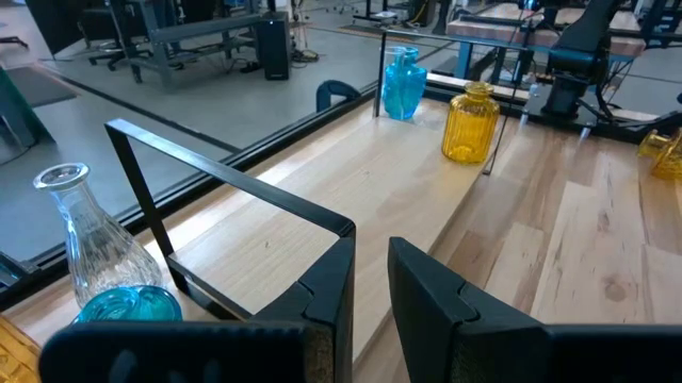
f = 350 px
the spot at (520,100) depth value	0.73 m
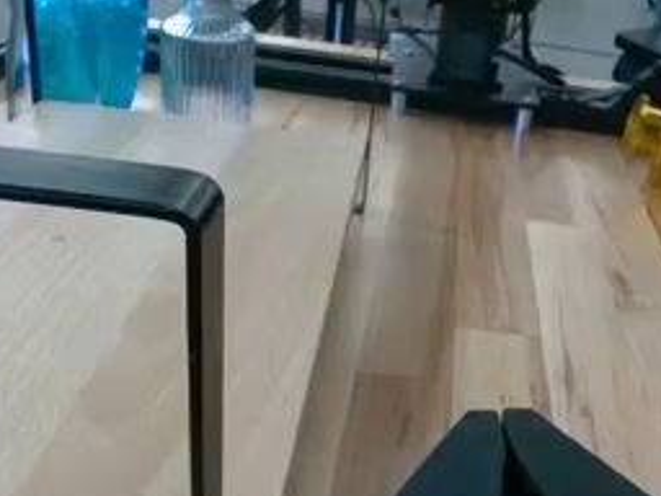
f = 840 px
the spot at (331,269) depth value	0.37 m
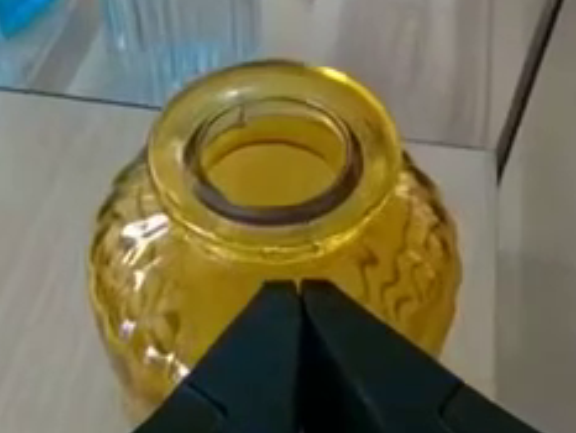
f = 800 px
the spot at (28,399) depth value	0.19 m
